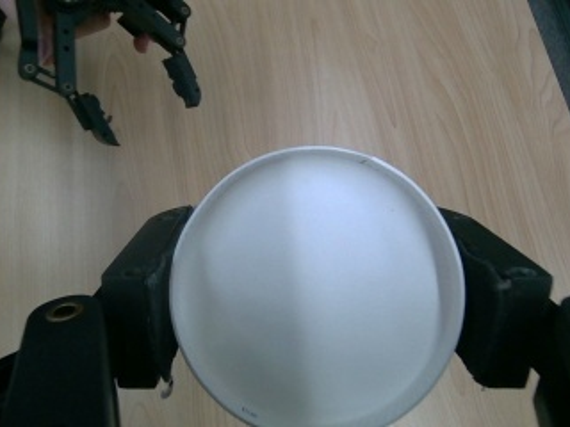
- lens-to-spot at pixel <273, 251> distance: 7.8 cm
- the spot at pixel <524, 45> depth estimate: 43.4 cm
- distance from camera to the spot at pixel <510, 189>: 39.2 cm
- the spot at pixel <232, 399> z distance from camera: 7.3 cm
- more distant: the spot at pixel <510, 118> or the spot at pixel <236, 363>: the spot at pixel <510, 118>
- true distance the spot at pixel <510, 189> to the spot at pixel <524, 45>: 17.4 cm
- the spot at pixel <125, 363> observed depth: 7.1 cm
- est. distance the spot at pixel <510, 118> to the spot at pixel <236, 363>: 43.7 cm
